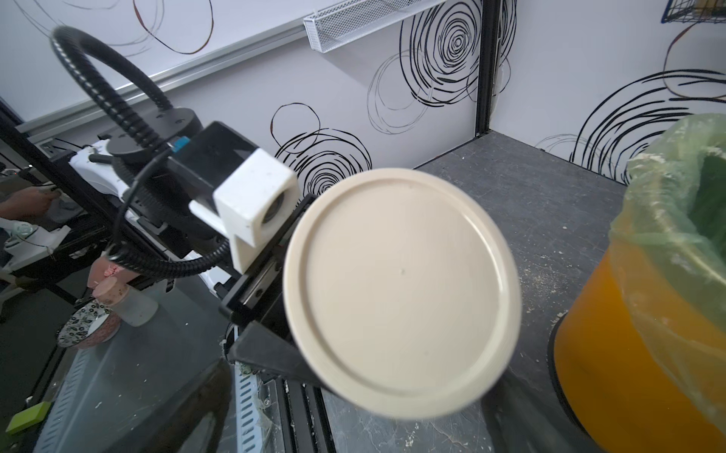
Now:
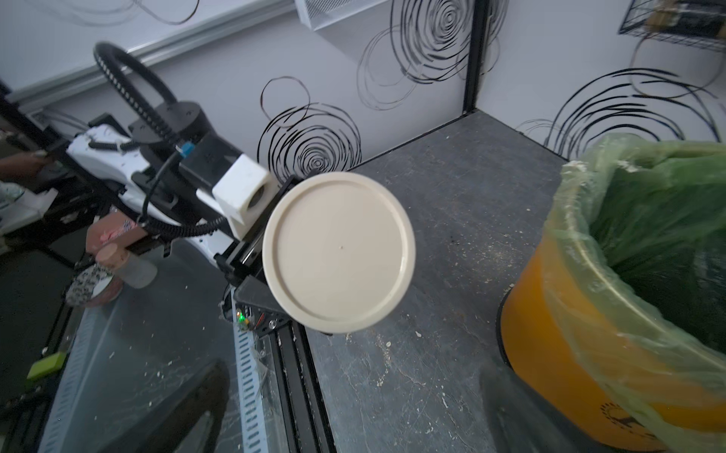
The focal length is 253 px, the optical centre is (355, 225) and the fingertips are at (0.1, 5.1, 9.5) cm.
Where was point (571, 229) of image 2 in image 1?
[669, 231]
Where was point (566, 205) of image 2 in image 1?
[652, 201]
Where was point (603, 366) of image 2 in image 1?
out of view
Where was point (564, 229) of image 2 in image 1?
[659, 232]
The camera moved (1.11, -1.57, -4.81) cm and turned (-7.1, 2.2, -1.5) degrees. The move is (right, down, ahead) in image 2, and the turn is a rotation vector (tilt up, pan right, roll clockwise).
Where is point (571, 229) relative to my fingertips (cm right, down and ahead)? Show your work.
Match in image 1: (669, 231)
Lens distortion: small
With the camera's turn undone = (669, 231) rotated by (7.1, -2.2, 1.5) degrees = (646, 208)
Parallax in x = 646 - 571 = 75 px
Pixels from centre = 646 - 355 = 291 px
Depth = (focal length * move right - pixels from centre * move ahead) / parallax = (253 * 1.11 - 291 * (-4.81)) / 75 = (280.83 - (-1399.71)) / 75 = 1680.54 / 75 = 22.4 cm
Right of the camera = (x - centre x) * depth / focal length = (571 - 355) * 22.4 / 253 = 19.1 cm
Down from the camera = (y - centre y) * depth / focal length = (229 - 225) * 22.4 / 253 = 0.4 cm
From the fingertips = (right, down, depth) - fingertips = (19.1, 0.4, 22.4) - (0.1, 5.1, 9.5) = (19.0, -4.7, 12.9) cm
If I closed now, would that point be between the fingertips? no
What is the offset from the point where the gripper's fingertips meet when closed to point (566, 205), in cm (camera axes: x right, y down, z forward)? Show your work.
Match in image 1: (652, 201)
Lens distortion: small
With the camera's turn undone = (652, 201) rotated by (7.1, -2.2, 1.5) degrees = (636, 178)
Parallax in x = 636 - 566 = 70 px
Pixels from centre = 636 - 355 = 281 px
Depth = (focal length * move right - pixels from centre * move ahead) / parallax = (253 * 1.11 - 281 * (-4.81)) / 70 = (280.83 - (-1351.61)) / 70 = 1632.44 / 70 = 23.3 cm
Right of the camera: about 19.5 cm
Down from the camera: about -1.7 cm
From the fingertips = (right, down, depth) - fingertips = (19.5, -1.7, 23.3) - (0.1, 5.1, 9.5) = (19.4, -6.8, 13.8) cm
If I closed now, would that point be between the fingertips? no
